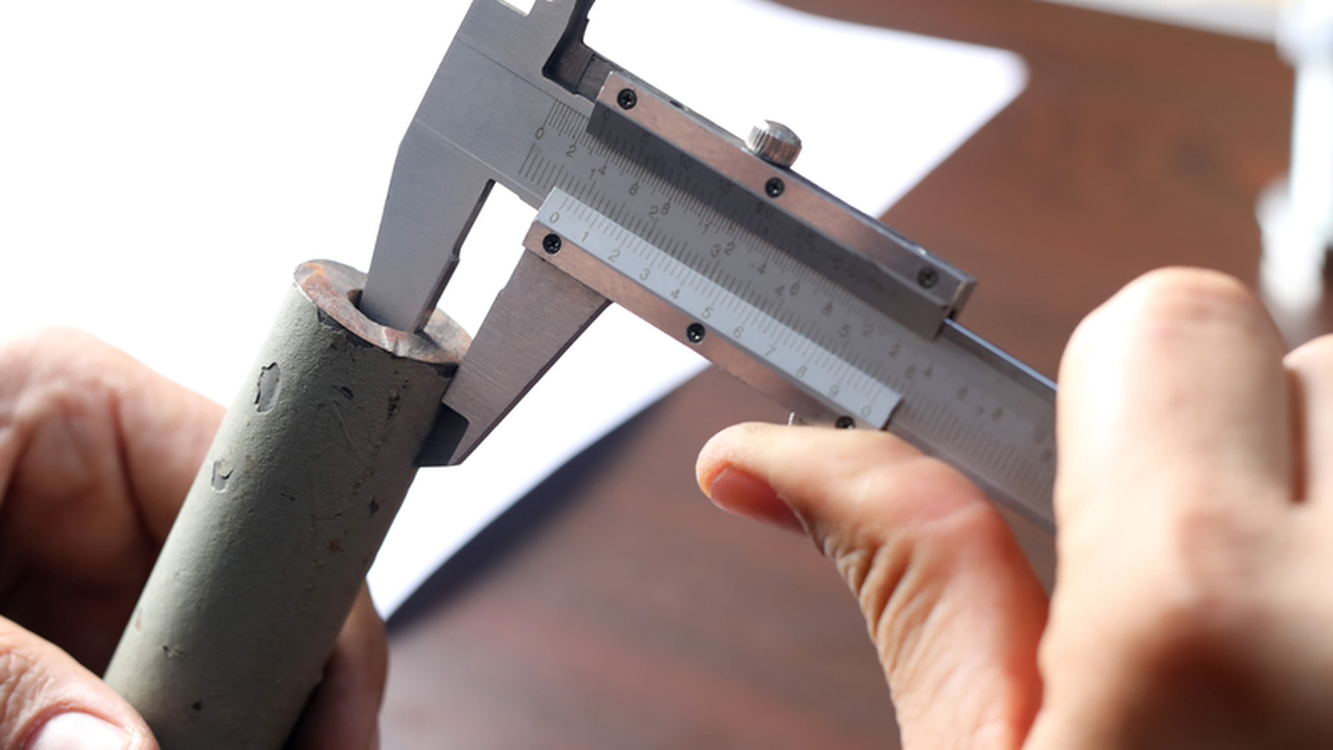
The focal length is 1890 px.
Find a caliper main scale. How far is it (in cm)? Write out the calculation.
Pixel: (684, 253)
Opposite edges: (412, 126), (1053, 434)
Size in the image = sqrt((1053 - 412)**2 + (434 - 126)**2) = 711 px
Physical size ~ 9.0 cm
Depth = focal length * physical size / size in the image = 1890 * 9.0 / 711 = 23.9 cm
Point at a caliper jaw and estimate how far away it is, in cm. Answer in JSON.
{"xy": [459, 135], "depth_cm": 24.7}
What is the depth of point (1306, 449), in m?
0.206
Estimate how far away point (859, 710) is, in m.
0.301
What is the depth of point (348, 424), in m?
0.243
